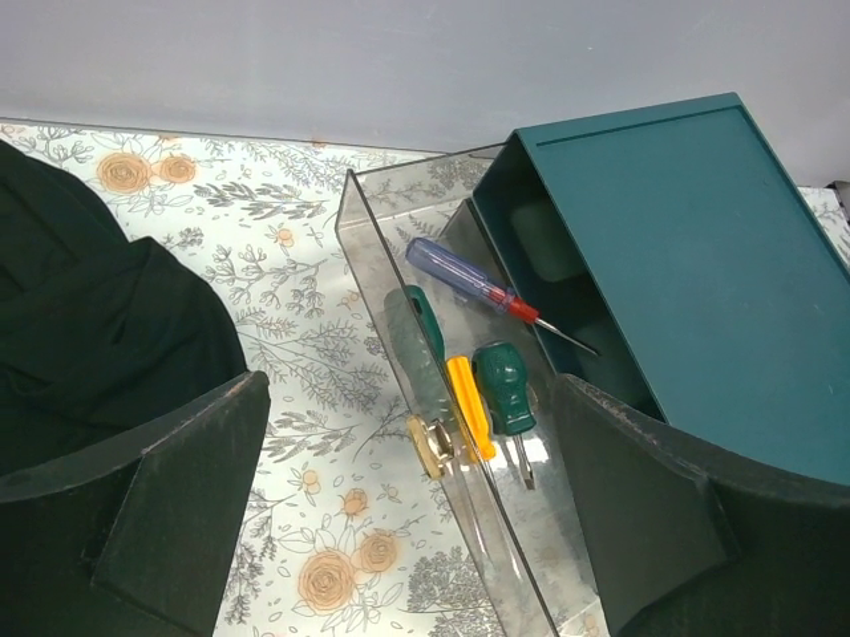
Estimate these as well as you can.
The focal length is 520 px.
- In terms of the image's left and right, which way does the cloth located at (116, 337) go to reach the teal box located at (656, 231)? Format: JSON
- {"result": "right"}
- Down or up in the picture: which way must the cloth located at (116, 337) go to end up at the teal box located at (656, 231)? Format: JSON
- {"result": "up"}
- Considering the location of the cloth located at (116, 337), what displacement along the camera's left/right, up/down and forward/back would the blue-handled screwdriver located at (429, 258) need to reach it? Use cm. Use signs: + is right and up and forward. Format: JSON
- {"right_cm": -20.7, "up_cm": -5.5, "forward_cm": -1.9}
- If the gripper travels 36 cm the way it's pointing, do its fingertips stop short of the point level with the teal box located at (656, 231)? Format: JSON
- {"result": false}
